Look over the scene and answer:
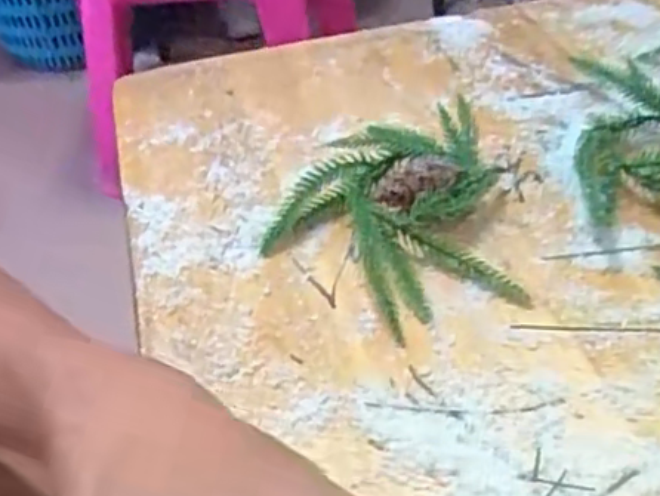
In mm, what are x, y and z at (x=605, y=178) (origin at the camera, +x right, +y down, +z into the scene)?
(134, -34, 394)

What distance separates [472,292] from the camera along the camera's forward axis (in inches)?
13.93

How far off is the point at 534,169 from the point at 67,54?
1809 mm

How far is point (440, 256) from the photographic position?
0.37 metres

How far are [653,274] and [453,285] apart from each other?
8.7 centimetres

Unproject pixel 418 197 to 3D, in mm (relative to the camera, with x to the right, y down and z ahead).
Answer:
(40, -23, 376)

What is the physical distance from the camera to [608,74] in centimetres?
45.3

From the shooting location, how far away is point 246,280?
376 millimetres

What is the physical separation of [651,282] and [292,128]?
21.6 cm

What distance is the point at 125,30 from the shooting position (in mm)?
1638

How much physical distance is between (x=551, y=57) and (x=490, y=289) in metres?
0.20

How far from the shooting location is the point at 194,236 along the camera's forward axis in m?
0.41

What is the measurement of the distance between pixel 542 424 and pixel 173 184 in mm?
230

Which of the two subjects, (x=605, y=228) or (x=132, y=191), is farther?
(x=132, y=191)

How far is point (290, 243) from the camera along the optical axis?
1.284ft

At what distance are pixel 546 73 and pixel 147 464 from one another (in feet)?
1.28

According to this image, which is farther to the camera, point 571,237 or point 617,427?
point 571,237

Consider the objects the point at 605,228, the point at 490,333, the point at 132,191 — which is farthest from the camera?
the point at 132,191

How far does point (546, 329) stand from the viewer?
13.24 inches

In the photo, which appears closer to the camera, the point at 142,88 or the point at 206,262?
the point at 206,262

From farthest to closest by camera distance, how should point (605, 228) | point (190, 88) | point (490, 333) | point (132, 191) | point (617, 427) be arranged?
point (190, 88) → point (132, 191) → point (605, 228) → point (490, 333) → point (617, 427)

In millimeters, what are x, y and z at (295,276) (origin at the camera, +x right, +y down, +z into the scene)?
(-15, 12, 375)

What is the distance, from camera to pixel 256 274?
0.38m
